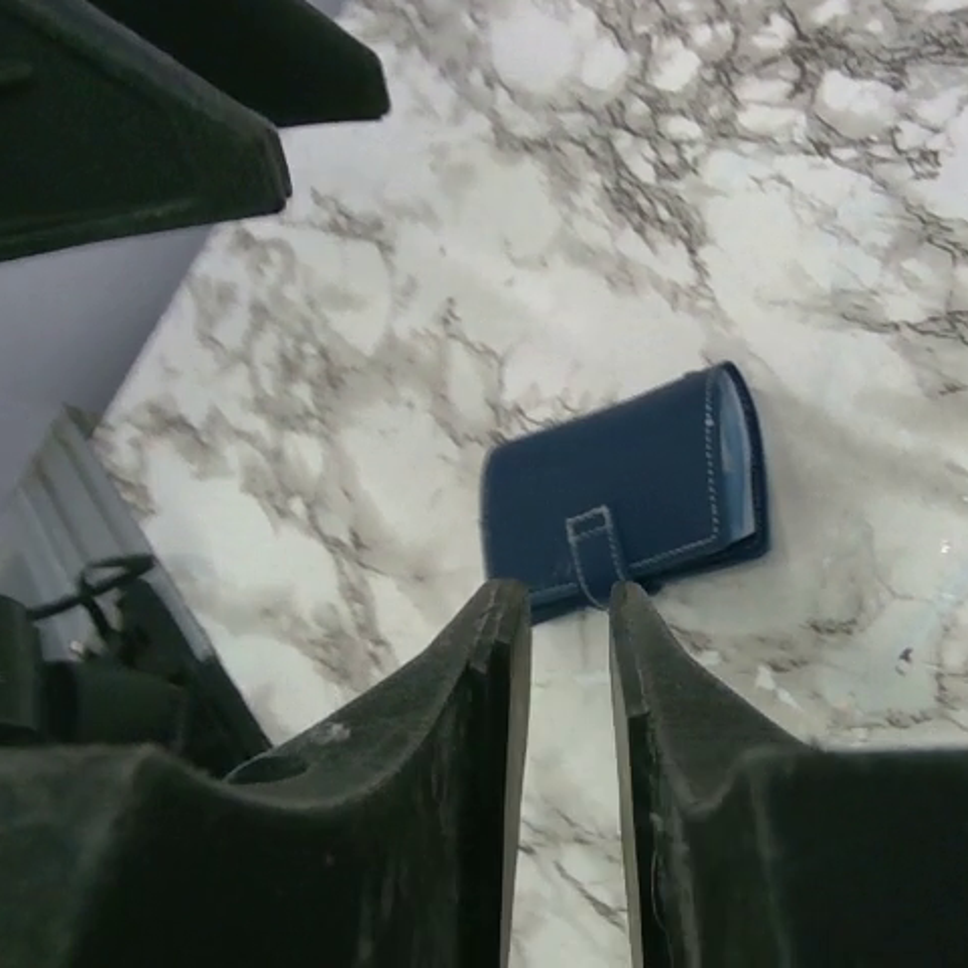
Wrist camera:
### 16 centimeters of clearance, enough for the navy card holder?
yes

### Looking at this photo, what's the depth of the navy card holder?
29.7 centimeters

